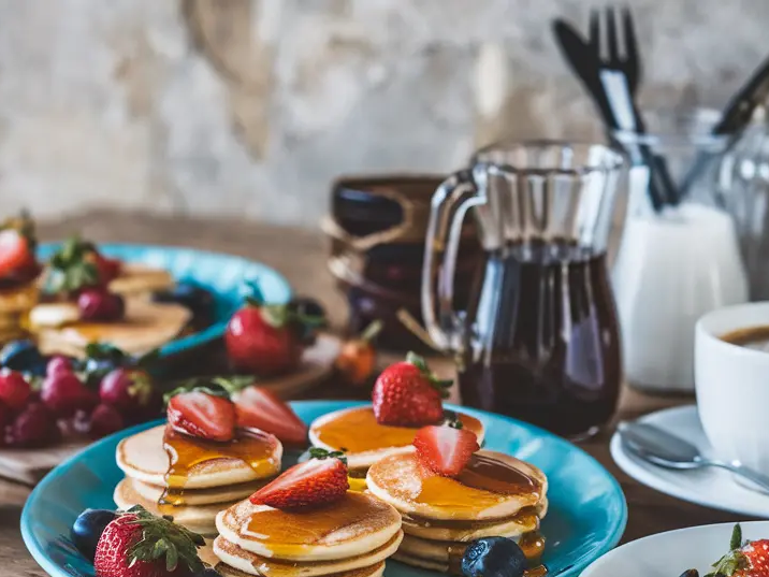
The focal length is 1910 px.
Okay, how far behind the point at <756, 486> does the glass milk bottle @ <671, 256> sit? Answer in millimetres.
138
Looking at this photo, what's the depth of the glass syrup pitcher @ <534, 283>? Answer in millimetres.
886
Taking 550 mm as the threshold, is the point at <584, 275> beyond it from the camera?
yes
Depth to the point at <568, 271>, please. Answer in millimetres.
883
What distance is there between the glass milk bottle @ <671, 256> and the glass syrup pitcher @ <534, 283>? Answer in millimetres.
107
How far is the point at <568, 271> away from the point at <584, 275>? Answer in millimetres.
9
